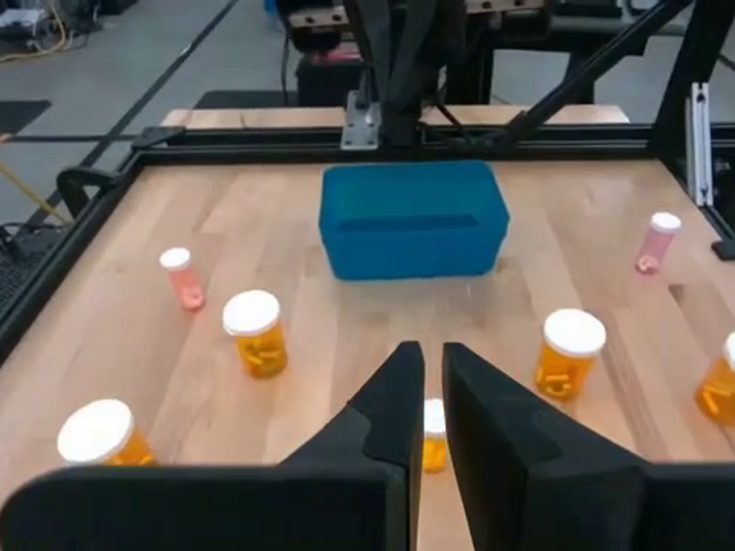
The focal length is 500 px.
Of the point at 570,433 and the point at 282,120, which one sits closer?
the point at 570,433

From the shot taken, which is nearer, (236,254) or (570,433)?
(570,433)

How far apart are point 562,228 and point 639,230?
0.284 feet

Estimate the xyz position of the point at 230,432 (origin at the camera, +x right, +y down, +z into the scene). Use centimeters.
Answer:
(-10.7, 12.3, 39.2)

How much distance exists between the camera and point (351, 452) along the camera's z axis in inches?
2.41

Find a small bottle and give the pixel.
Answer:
[431, 433]

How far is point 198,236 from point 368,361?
273mm

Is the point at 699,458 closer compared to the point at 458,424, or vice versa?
the point at 458,424

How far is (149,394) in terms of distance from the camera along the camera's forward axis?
1.387 ft

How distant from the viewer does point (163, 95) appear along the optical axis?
3.019 m

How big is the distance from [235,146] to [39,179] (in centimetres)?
214.6

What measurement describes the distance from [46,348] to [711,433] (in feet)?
1.876

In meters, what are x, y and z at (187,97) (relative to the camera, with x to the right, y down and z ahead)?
(-1.066, -1.059, 2.989)

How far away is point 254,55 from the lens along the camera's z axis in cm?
347.3

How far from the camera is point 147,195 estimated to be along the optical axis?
654mm

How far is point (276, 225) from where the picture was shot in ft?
1.942

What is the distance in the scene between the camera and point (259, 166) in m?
0.697

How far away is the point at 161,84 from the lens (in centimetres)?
313.7
